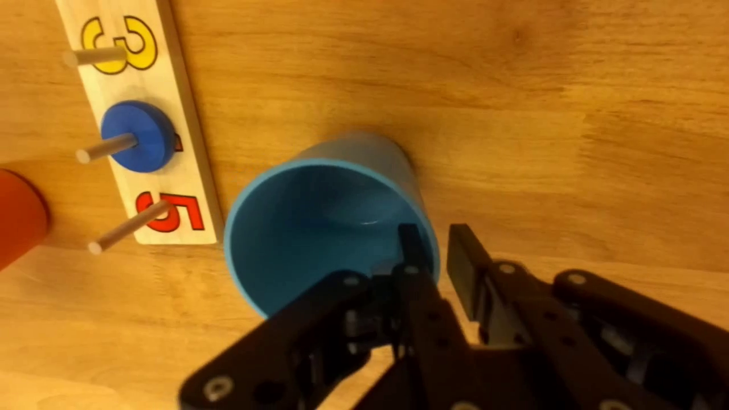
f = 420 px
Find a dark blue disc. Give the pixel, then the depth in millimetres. (140,136), 216 mm
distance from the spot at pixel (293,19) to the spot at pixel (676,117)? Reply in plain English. The straight-line distance between the spot at pixel (293,19) and the spot at pixel (676,117) is 178 mm.
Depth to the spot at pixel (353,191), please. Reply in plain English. The distance between the camera and the spot at pixel (353,191) comes out to 227 mm.
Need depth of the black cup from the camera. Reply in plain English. This image doesn't seem to have a black cup in it.
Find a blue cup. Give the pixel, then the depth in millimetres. (279,228), 194 mm
